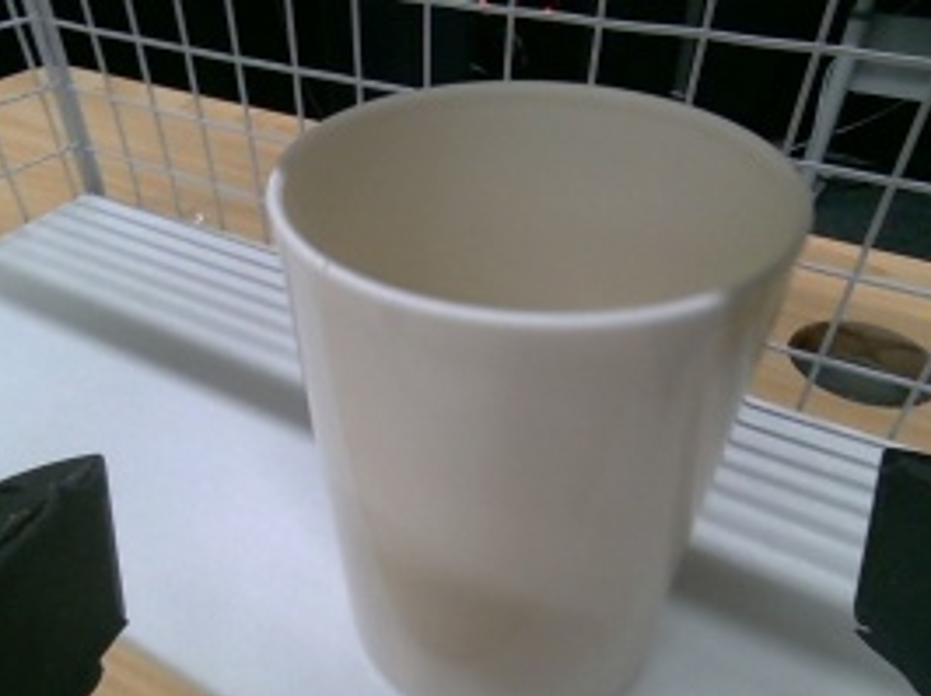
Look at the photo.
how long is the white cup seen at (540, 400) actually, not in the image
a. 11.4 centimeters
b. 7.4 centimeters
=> a.
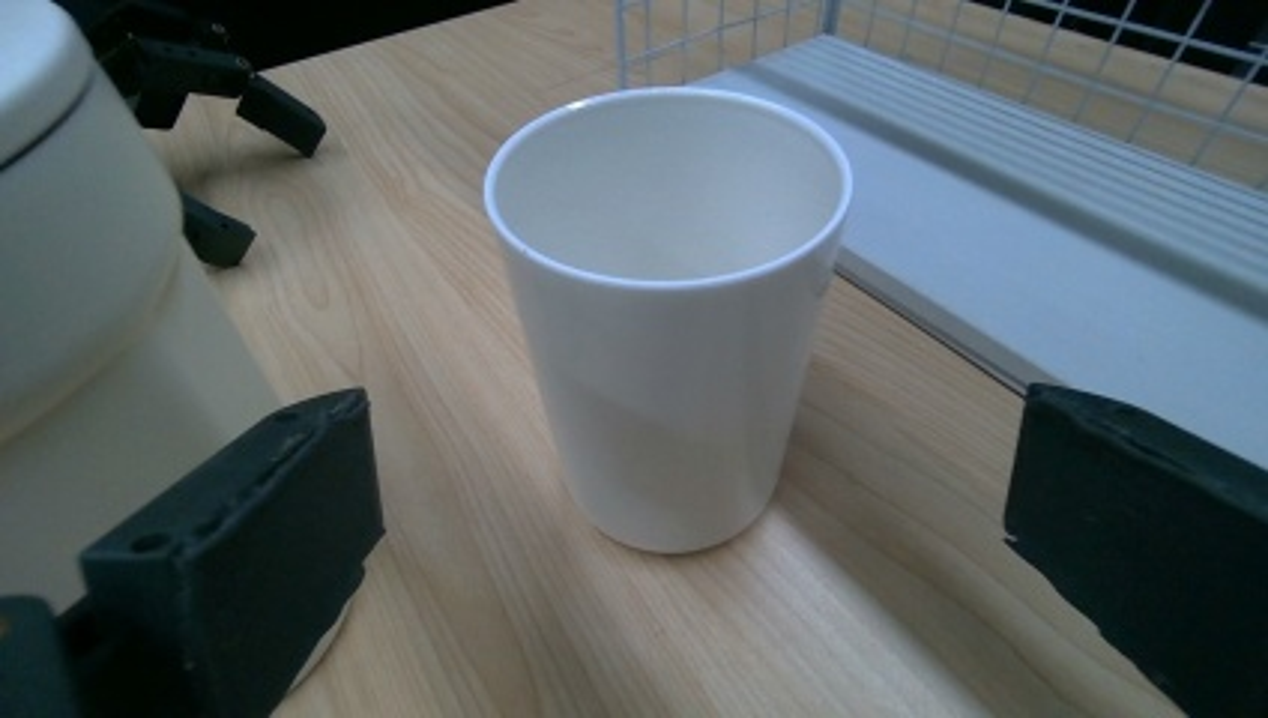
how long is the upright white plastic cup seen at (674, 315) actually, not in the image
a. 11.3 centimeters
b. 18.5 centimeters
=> a.
